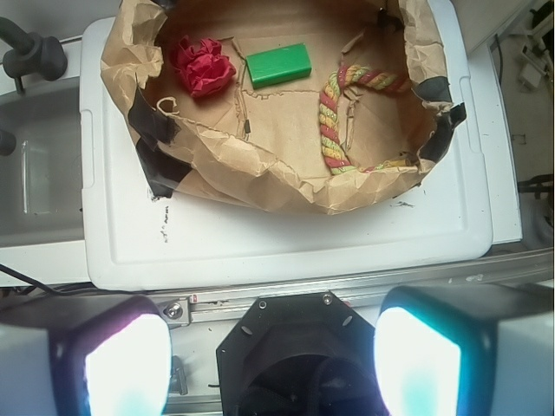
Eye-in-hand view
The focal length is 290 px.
Prompt: From where this photo was taken, how far away is the point at x=40, y=236? Give it in centimeters.
Response: About 29 cm.

Prompt: How far into the scene is the point at x=63, y=261, counting from the camera? Give it in centimeters.
Response: That's 29 cm.

Prompt: Find the depth of the point at x=228, y=92. Give it in centimeters.
Response: I'd say 29 cm.

Prompt: Depth estimate for the green block at x=277, y=64, please. Give it in centimeters.
Response: 28 cm, roughly.

Prompt: quick q: the red tissue ball at x=201, y=64 under 43 cm from the cam? Answer yes or no.
Response: Yes

